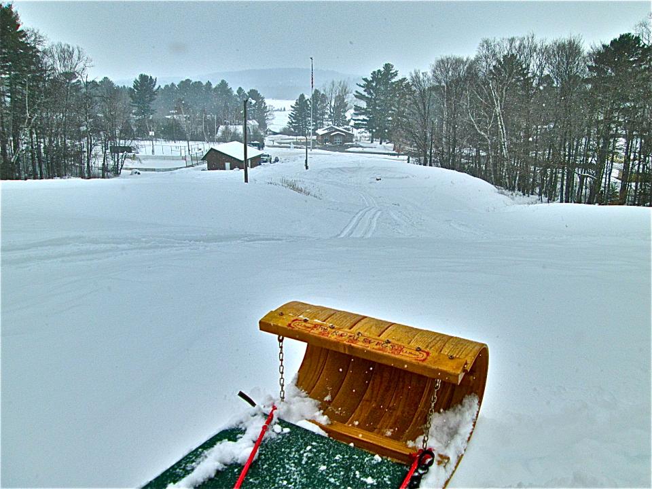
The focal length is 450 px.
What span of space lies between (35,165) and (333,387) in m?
36.7

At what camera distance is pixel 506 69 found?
33688mm

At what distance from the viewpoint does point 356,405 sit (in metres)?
3.57

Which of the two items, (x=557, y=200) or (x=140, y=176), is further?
(x=557, y=200)

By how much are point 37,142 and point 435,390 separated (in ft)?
120

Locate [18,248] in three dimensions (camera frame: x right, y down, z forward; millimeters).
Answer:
(-5264, 64, 7715)

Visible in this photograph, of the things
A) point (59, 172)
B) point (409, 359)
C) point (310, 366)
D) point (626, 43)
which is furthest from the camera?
point (59, 172)

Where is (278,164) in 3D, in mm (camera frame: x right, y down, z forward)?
(-3815, -6450, 36406)

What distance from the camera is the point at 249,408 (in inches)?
131

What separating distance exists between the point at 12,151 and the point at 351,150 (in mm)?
35742

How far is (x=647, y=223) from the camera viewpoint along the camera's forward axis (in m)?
12.3

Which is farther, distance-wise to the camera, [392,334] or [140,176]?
[140,176]

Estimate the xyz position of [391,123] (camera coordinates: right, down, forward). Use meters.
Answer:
(8.11, -14.92, 55.75)

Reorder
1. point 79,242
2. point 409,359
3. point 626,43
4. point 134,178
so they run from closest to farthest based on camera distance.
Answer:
1. point 409,359
2. point 79,242
3. point 134,178
4. point 626,43

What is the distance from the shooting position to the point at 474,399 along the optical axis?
3289mm

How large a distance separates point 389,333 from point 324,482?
1.04 metres

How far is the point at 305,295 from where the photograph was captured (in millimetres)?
6031

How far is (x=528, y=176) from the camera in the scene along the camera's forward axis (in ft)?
105

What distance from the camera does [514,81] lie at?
112 ft

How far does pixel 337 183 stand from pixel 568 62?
774 inches

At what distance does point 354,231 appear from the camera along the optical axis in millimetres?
13656

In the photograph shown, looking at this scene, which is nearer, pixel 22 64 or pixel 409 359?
pixel 409 359

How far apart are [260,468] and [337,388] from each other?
1.05m
